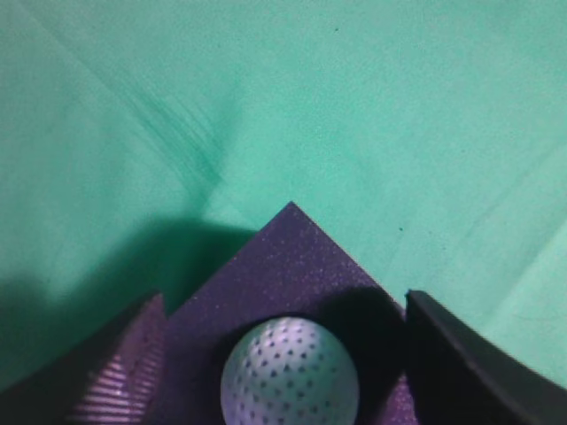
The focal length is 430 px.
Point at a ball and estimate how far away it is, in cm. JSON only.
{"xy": [291, 372], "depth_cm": 11.9}
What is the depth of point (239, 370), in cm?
12.3
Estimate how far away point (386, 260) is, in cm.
22.6
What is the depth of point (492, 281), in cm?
22.0
